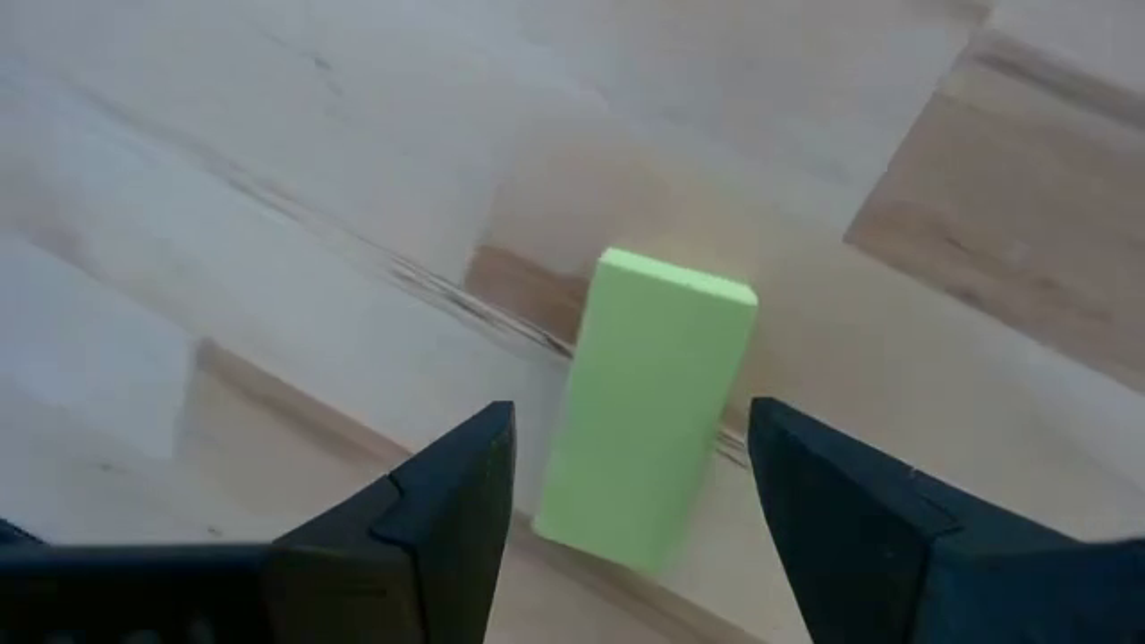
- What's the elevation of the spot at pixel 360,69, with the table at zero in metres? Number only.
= 0.000
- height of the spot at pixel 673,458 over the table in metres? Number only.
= 0.016
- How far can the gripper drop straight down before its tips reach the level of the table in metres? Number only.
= 0.018
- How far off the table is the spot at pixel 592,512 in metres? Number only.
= 0.017
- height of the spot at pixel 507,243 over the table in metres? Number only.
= 0.000
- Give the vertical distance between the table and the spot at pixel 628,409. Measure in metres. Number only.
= 0.017
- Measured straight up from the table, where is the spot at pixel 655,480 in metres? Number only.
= 0.016
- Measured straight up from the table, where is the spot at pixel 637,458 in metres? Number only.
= 0.016
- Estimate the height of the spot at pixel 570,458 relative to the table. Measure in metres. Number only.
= 0.017
